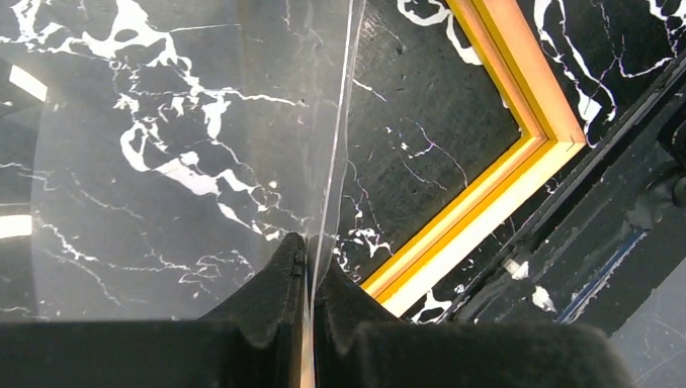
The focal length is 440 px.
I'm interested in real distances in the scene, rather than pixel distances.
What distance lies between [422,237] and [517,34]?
117 mm

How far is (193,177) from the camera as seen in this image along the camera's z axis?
0.679 ft

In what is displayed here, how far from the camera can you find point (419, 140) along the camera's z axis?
9.54 inches

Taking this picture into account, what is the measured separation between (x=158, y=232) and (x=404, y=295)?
13.6 centimetres

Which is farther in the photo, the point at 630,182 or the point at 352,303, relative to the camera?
the point at 630,182

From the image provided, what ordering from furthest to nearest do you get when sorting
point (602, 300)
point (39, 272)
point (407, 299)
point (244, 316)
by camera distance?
1. point (602, 300)
2. point (407, 299)
3. point (39, 272)
4. point (244, 316)

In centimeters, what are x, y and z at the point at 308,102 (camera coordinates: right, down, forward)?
(-1.8, -4.5, 21.5)

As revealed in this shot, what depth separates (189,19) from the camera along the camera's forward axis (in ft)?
0.61

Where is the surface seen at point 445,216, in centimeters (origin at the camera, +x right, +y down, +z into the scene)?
(5.9, 1.3, 25.7)

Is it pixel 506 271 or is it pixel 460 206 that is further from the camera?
pixel 506 271

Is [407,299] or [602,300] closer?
[407,299]

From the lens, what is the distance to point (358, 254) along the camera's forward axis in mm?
252

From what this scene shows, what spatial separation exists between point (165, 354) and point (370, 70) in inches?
8.09

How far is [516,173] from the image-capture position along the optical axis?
0.26 m

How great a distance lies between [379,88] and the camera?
0.23 meters

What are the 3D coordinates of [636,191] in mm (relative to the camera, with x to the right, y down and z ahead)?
(203, -2, 313)

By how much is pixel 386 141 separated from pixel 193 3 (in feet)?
0.38

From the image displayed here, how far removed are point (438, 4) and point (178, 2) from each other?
12.6 centimetres

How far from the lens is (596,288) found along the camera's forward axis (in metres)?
0.33

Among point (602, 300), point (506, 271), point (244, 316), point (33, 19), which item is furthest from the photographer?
point (602, 300)

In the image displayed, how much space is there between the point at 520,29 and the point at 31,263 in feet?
0.85

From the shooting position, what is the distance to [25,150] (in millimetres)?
179

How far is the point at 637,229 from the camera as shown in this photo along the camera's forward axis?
0.32 m
